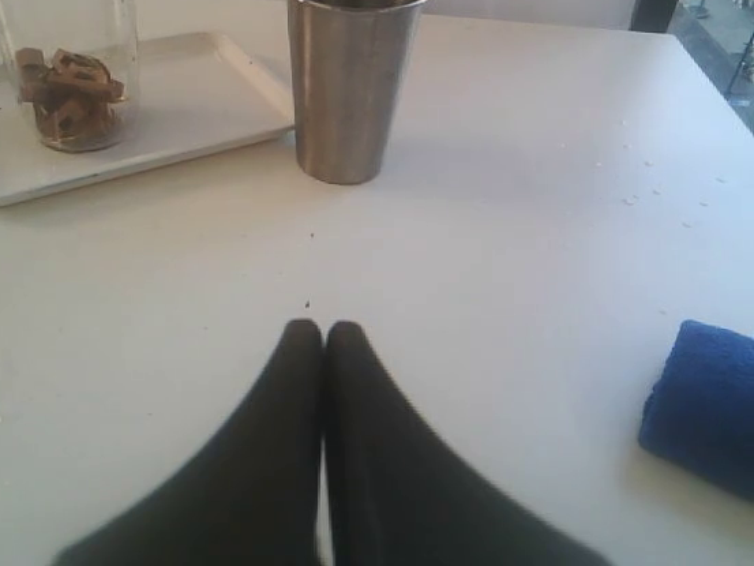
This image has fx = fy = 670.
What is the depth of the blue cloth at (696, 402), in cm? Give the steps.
Physical size ≈ 6.1 cm
Endpoints: (696, 322), (696, 472)
Apparent size = 472 − 322 = 150 px
Distance from the camera = focal length × physical size ÷ apparent size = 670 × 6.1 ÷ 150 = 27.2 cm
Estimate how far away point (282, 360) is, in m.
0.098
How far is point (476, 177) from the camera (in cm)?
47.1
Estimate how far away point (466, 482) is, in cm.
6.9
